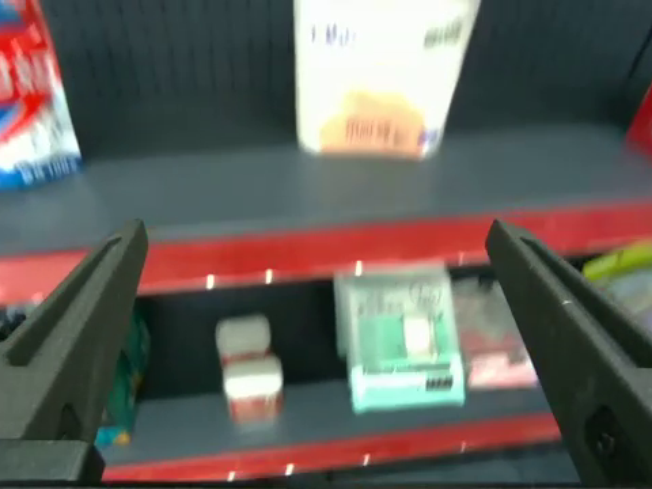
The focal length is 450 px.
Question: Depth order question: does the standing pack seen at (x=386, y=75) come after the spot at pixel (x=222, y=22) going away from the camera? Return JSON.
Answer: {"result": false}

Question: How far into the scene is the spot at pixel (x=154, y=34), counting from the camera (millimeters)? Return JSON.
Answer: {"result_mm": 542}

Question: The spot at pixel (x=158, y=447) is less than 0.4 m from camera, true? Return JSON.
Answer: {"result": false}

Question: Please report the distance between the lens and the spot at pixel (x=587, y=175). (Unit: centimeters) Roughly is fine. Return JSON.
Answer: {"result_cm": 45}

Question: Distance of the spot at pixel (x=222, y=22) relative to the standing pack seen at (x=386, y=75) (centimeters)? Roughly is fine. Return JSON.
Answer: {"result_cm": 26}

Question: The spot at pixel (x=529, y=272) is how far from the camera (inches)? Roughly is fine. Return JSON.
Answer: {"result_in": 4}

